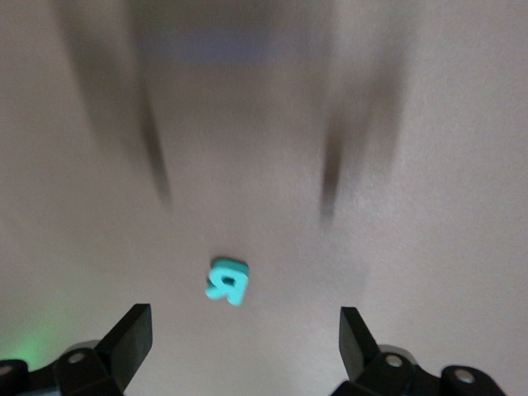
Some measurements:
### The teal letter: how do the jaws need to move on all three axes to get there (inches)? Use a full sentence.
The fingertips will meet the teal letter after a gripper-frame move of 0.6 in to the left, 0.4 in up and 2.0 in forward.

